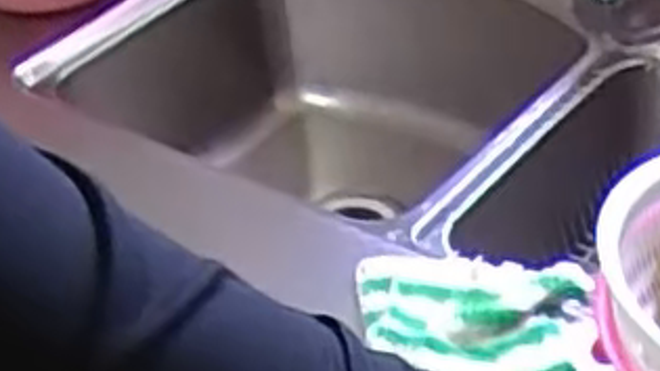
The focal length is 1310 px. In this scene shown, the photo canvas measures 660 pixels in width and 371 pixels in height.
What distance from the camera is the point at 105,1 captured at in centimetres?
118.7

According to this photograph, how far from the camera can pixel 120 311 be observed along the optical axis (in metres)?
0.262

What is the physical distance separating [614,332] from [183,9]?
776mm

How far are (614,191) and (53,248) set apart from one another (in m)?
0.452

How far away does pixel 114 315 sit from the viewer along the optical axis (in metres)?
0.262

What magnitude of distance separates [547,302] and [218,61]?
0.626 m

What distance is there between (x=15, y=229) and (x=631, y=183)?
18.57 inches

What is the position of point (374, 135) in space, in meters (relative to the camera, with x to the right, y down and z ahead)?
(0.047, -0.054, 1.406)

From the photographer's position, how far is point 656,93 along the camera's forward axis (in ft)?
3.664

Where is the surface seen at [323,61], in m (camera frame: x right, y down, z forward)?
(-0.007, -0.132, 1.398)

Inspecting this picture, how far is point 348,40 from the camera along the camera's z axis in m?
1.372

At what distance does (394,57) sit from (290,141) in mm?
175

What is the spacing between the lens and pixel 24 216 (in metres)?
0.259

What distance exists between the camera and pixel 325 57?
139.3 centimetres

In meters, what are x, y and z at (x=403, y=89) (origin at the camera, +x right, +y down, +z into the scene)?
(0.077, -0.100, 1.365)

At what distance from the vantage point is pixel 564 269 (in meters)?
0.824

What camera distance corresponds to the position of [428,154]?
1.382 meters

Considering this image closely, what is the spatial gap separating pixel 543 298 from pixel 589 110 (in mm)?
348
